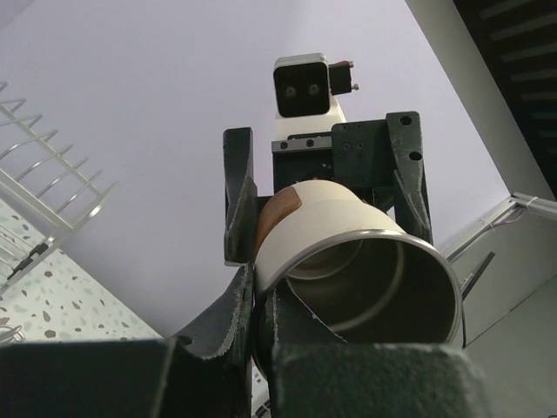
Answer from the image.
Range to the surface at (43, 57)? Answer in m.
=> Approximately 0.676m.
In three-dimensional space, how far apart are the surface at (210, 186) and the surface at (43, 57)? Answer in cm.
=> About 41.8cm.
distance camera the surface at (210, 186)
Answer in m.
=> 0.786m.
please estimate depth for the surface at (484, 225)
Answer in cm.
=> Somewhere near 89.2cm.
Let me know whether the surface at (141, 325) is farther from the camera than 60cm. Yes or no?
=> Yes.
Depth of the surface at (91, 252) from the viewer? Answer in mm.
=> 785mm from the camera.
